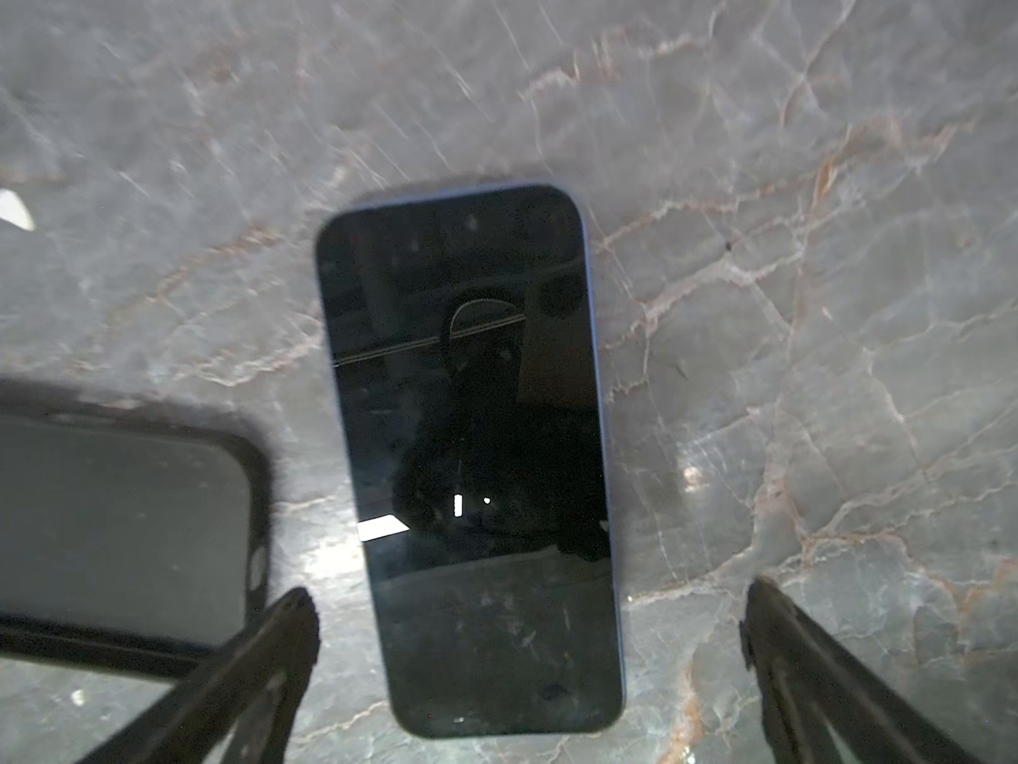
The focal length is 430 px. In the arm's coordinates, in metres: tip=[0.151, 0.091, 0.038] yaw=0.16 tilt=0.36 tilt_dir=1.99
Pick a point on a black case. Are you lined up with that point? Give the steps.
Black case: pixel (75, 529)
Spot straight below the gripper: (533, 548)
Error right in the picture ≈ -0.142 m
Error up in the picture ≈ 0.000 m
Picture right, in the arm's axes = (cos(yaw), sin(yaw)) = (cos(0.16), sin(0.16)) = (0.987, 0.159)
Picture up, in the arm's axes = (-sin(yaw), cos(yaw)) = (-0.159, 0.987)
Move = error right × picture right + error up × picture up = -0.142 × (0.987, 0.159) + 0.000 × (-0.159, 0.987) = (-0.140, -0.023) m
Goal = tip + move = (0.151, 0.091) + (-0.140, -0.023) = (0.011, 0.068) m
Distance to move = √((-0.140)² + (-0.023)²) = 0.142 m
Lined up (within 0.02 m)? 0.142 ≥ 0.02, so no
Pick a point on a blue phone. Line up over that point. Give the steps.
Blue phone: pixel (471, 463)
Spot straight below the gripper: (533, 548)
Error right in the picture ≈ -0.017 m
Error up in the picture ≈ 0.023 m
Picture right, in the arm's axes = (cos(yaw), sin(yaw)) = (cos(0.16), sin(0.16)) = (0.987, 0.159)
Picture up, in the arm's axes = (-sin(yaw), cos(yaw)) = (-0.159, 0.987)
Move = error right × picture right + error up × picture up = -0.017 × (0.987, 0.159) + 0.023 × (-0.159, 0.987) = (-0.020, 0.020) m
Goal = tip + move = (0.151, 0.091) + (-0.020, 0.020) = (0.131, 0.111) m
Distance to move = √((-0.020)² + 0.020²) = 0.028 m
Already lined up (within 0.02 m)? 0.028 ≥ 0.02, so no
